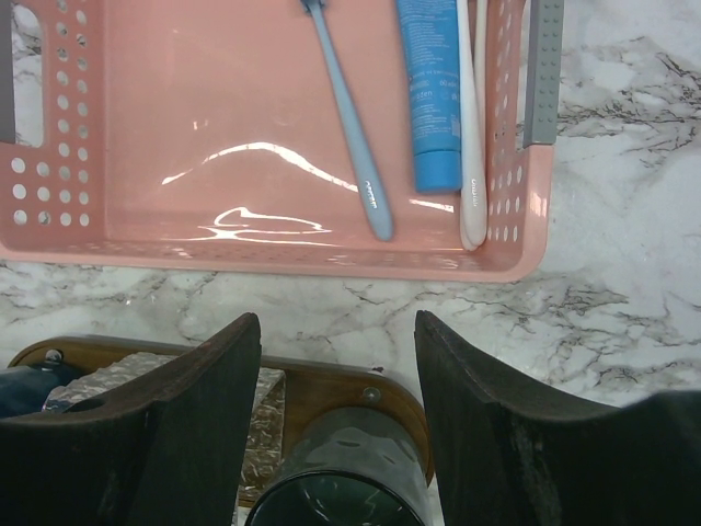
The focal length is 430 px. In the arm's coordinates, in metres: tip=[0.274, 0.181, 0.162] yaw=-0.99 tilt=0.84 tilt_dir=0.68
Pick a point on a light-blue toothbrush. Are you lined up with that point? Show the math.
Light-blue toothbrush: pixel (370, 189)
Going straight down, the gripper lands at: (372, 287)
Offset right in the image ≈ 0.002 m
Offset up in the image ≈ 0.065 m
Image right, in the arm's axes = (cos(yaw), sin(yaw)) = (cos(-0.99), sin(-0.99)) = (0.549, -0.836)
Image up, in the arm's axes = (-sin(yaw), cos(yaw)) = (0.836, 0.549)
Move = offset right · image right + offset up · image up = 0.002 · (0.549, -0.836) + 0.065 · (0.836, 0.549) = (0.055, 0.034) m
Target = tip + move = (0.274, 0.181) + (0.055, 0.034) = (0.329, 0.215) m
Distance to move = √(0.055² + 0.034²) = 0.065 m
Lined up (within 0.02 m)? 0.065 ≥ 0.02, so no
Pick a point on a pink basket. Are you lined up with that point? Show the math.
Pink basket: pixel (193, 152)
Going straight down, the gripper lands at: (372, 287)
Offset right in the image ≈ -0.123 m
Offset up in the image ≈ 0.095 m
Image right, in the arm's axes = (cos(yaw), sin(yaw)) = (cos(-0.99), sin(-0.99)) = (0.549, -0.836)
Image up, in the arm's axes = (-sin(yaw), cos(yaw)) = (0.836, 0.549)
Move = offset right · image right + offset up · image up = -0.123 · (0.549, -0.836) + 0.095 · (0.836, 0.549) = (0.012, 0.155) m
Target = tip + move = (0.274, 0.181) + (0.012, 0.155) = (0.286, 0.336) m
Distance to move = √(0.012² + 0.155²) = 0.155 m
Lined up (within 0.02 m)? 0.155 ≥ 0.02, so no
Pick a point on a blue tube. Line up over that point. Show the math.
Blue tube: pixel (427, 21)
Going straight down, the gripper lands at: (372, 287)
Offset right in the image ≈ 0.038 m
Offset up in the image ≈ 0.163 m
Image right, in the arm's axes = (cos(yaw), sin(yaw)) = (cos(-0.99), sin(-0.99)) = (0.549, -0.836)
Image up, in the arm's axes = (-sin(yaw), cos(yaw)) = (0.836, 0.549)
Move = offset right · image right + offset up · image up = 0.038 · (0.549, -0.836) + 0.163 · (0.836, 0.549) = (0.157, 0.058) m
Target = tip + move = (0.274, 0.181) + (0.157, 0.058) = (0.431, 0.239) m
Distance to move = √(0.157² + 0.058²) = 0.167 m
Lined up already (within 0.02 m)? 0.167 ≥ 0.02, so no
